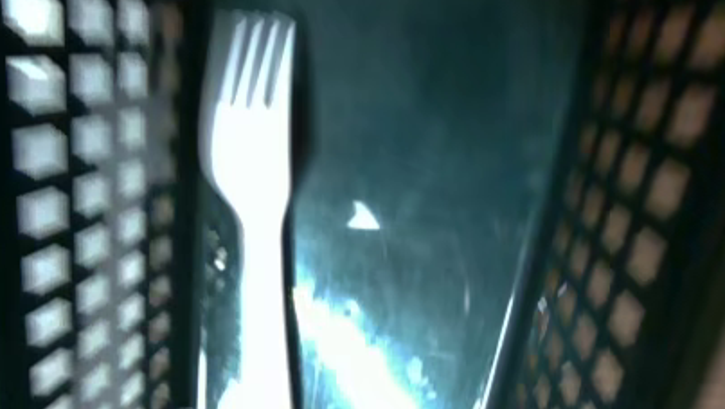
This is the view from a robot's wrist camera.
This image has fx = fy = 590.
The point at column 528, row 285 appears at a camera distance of 17.2 centimeters.
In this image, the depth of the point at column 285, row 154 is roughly 16.9 centimeters.
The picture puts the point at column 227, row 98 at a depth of 16.7 centimeters.
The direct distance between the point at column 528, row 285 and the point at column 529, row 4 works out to 7.8 centimeters.
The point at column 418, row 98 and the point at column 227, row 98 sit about 5.3 centimeters from each other.
